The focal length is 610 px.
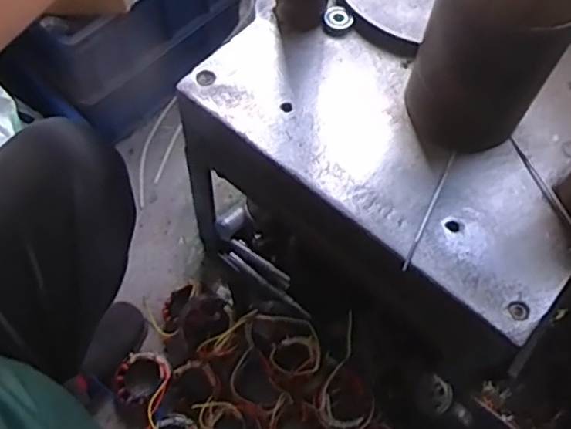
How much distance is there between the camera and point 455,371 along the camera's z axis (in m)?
0.71

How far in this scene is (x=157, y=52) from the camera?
42.43 inches

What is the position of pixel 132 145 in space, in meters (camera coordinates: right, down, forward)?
(-0.296, -0.133, 1.169)

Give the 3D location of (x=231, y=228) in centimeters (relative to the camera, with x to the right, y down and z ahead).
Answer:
(-9.2, 2.3, 103.9)

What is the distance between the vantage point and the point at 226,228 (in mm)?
1038

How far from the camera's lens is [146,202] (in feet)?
3.71

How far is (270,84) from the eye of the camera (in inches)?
27.57

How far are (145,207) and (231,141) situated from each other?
1.540 ft

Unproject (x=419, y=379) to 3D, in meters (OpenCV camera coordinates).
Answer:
(0.168, 0.207, 0.760)

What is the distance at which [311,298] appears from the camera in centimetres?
95.2

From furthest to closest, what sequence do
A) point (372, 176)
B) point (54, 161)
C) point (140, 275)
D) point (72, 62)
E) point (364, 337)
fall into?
point (140, 275)
point (72, 62)
point (364, 337)
point (372, 176)
point (54, 161)

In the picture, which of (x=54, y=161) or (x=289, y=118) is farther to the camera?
(x=289, y=118)

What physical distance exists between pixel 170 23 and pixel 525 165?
2.204 ft

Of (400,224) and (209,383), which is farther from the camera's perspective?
(209,383)

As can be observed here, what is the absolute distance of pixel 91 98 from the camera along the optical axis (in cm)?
104.6

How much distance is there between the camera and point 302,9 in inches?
28.60

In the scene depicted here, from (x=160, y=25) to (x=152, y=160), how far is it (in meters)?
0.25

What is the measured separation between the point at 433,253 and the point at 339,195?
113 mm

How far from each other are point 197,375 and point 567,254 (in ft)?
1.93

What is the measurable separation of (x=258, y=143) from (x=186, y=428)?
1.555ft

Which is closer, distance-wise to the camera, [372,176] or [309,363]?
[372,176]

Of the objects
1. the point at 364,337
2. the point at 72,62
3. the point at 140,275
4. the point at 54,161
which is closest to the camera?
the point at 54,161

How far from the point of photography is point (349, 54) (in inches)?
28.54
